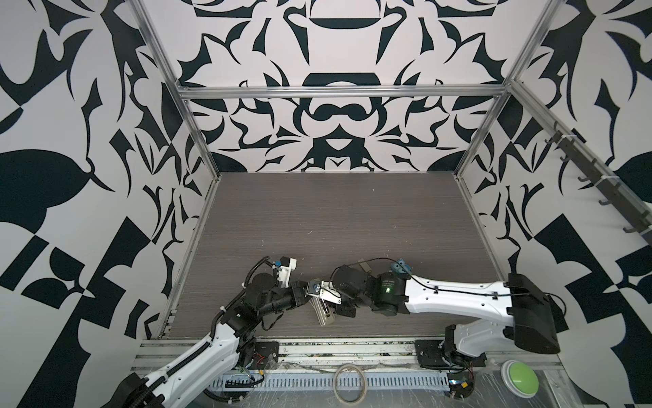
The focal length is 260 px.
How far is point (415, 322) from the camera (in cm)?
80.9
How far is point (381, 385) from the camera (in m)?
0.713
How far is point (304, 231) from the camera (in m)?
1.029
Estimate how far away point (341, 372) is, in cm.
72.5
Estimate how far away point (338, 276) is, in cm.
58.0
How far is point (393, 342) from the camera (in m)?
0.788
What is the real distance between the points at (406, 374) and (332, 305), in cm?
31.5
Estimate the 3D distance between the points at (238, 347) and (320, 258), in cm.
41.9
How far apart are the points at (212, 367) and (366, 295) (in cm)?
37.4
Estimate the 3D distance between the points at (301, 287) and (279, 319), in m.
0.101
